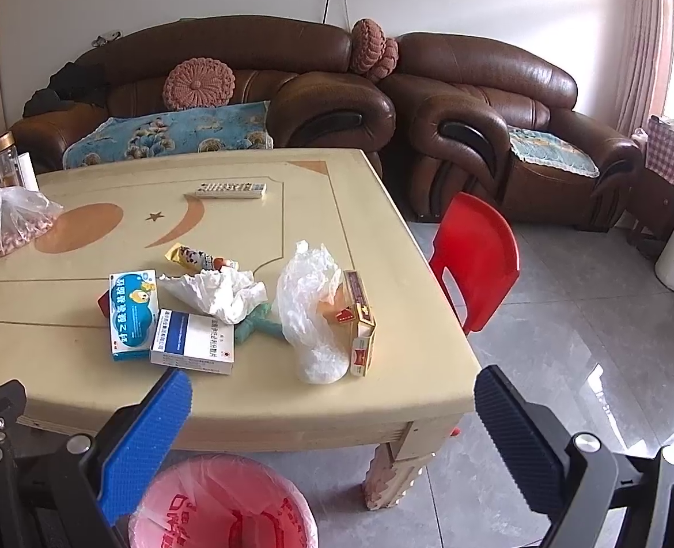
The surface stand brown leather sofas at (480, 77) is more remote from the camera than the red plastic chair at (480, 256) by 1096 millimeters.
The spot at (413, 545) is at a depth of 558 millimeters.
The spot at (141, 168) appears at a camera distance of 821 millimeters.
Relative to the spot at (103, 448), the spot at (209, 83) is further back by 1425 millimeters.
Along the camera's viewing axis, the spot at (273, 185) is 735 millimeters out.
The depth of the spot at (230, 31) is 1513 millimeters.
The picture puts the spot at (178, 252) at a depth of 473 millimeters.
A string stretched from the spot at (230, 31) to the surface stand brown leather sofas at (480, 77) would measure 1444 millimeters.
